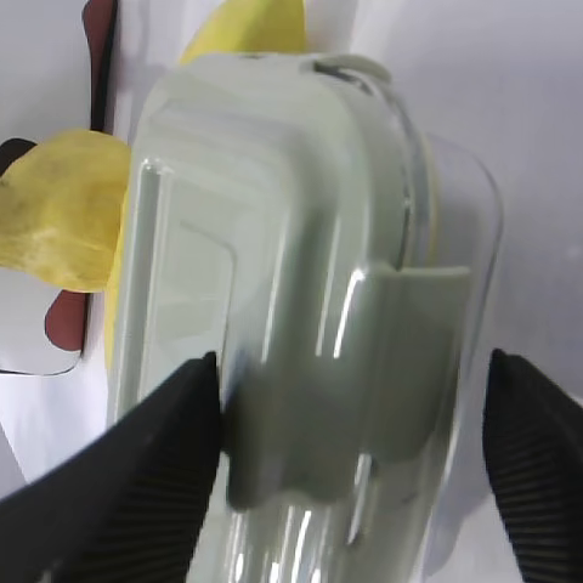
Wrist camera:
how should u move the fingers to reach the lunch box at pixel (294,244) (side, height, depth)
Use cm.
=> 0.9 cm to the left / 3.9 cm up / 1.6 cm back
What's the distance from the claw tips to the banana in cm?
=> 11.7 cm
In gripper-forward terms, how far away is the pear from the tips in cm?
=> 13.6 cm
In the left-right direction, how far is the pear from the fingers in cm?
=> 12.0 cm to the left
